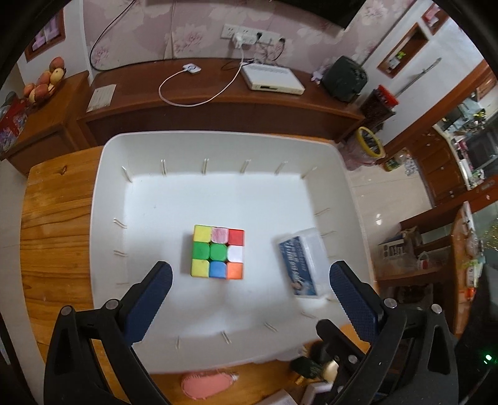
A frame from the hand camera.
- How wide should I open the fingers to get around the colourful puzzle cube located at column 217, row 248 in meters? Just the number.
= 0.053
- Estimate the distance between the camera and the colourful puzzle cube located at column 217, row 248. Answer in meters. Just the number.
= 0.191
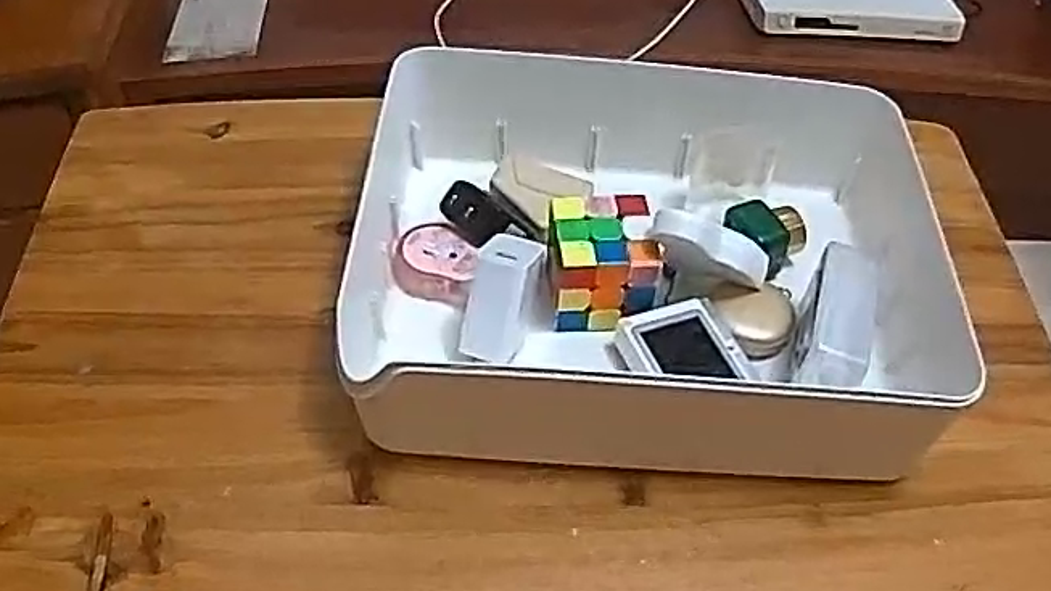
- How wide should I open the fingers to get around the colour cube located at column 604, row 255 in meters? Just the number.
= 0.056
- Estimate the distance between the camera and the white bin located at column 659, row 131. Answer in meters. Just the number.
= 0.604
